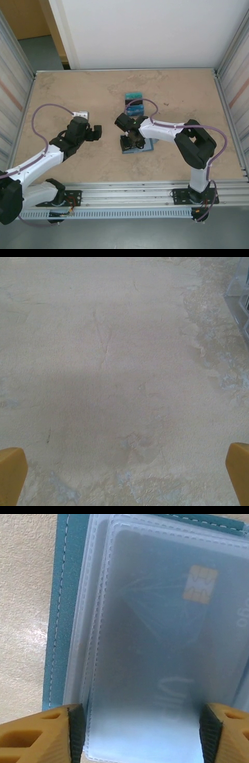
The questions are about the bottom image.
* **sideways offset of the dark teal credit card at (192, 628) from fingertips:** Right by 1.7 cm
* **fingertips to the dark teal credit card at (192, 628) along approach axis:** 0.7 cm
